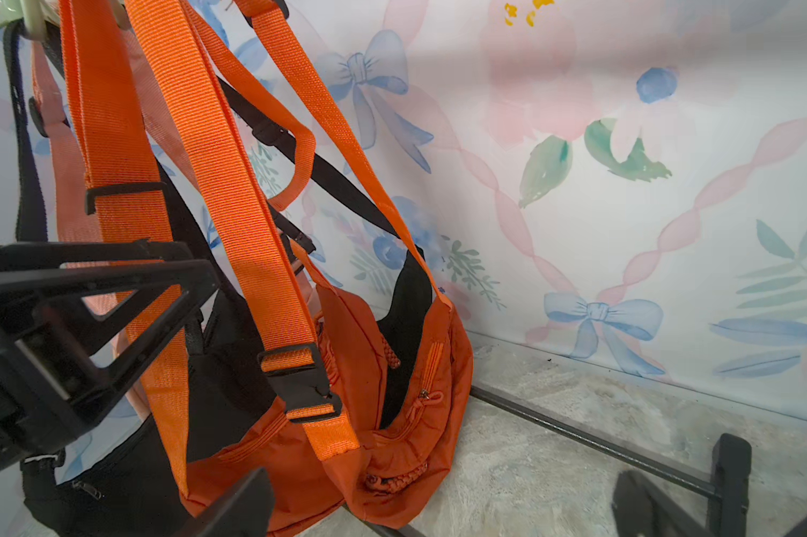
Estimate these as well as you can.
- How much approach distance remains between the fingertips and the orange strap seen at <97, 74>? Tell me briefly.
- Approx. 7.2 inches.
- How far is it, along the gripper's heading, from the fingertips to the orange bag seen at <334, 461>? Tell me briefly.
- Looks like 5.9 inches.
- Should you shift left or right to be lined up with the orange strap seen at <97, 74>? Tell me briefly.
- left
- Is the orange bag to the gripper's left or to its right? Answer in a sentence.
- The answer is left.
